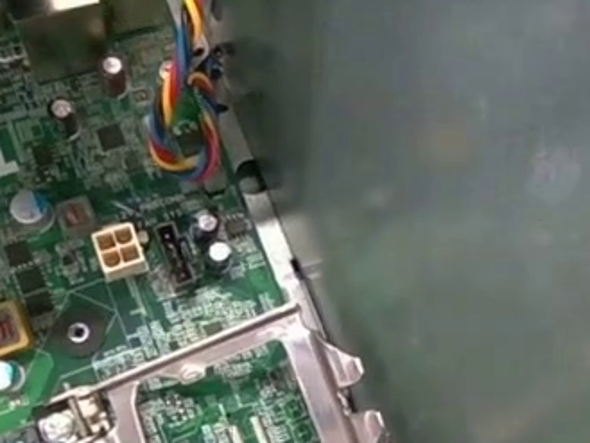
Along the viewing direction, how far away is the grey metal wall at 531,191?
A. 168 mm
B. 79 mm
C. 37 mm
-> B. 79 mm
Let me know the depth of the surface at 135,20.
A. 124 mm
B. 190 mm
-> B. 190 mm
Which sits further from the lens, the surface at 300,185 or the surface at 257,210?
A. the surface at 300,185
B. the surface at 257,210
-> B. the surface at 257,210
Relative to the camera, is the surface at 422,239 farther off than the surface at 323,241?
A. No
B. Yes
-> A. No
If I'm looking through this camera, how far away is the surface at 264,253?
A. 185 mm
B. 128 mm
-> A. 185 mm
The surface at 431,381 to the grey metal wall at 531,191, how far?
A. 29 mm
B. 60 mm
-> B. 60 mm
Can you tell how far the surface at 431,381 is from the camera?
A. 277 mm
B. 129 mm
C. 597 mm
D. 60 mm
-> B. 129 mm
